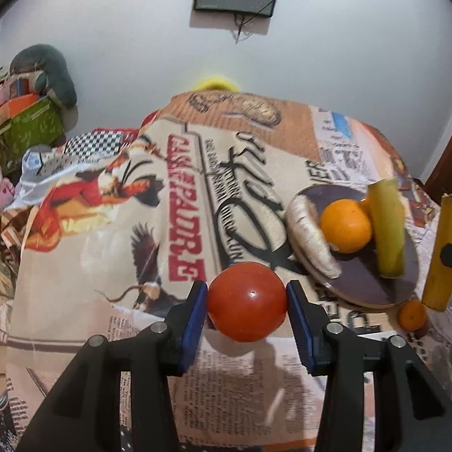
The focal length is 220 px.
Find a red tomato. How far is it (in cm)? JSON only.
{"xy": [247, 315], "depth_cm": 10.3}
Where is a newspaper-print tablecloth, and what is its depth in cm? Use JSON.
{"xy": [112, 228], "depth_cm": 18.0}
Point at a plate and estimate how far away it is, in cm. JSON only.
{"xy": [358, 281], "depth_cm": 21.4}
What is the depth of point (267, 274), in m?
0.116
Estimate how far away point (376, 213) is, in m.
0.201
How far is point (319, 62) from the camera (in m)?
0.964
